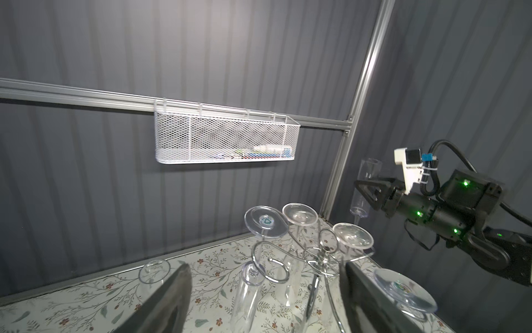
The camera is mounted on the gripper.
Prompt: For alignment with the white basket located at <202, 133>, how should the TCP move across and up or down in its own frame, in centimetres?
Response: 14.4cm left / 4.3cm down

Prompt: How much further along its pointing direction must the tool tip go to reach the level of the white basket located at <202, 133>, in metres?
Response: 0.362m

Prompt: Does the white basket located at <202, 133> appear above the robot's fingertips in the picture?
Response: yes

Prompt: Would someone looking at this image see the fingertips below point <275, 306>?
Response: no

